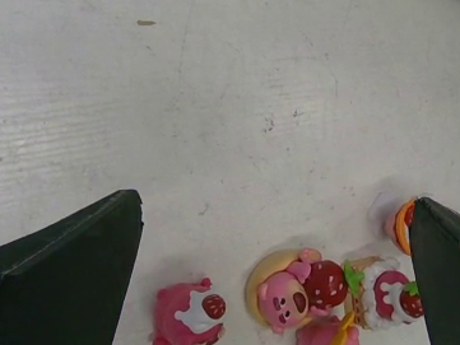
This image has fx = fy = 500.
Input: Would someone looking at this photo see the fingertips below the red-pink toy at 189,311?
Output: no
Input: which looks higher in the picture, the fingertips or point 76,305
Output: the fingertips
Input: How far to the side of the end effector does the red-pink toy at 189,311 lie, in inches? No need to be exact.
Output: 2in to the left
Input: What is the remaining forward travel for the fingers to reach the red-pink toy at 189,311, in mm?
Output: 22mm
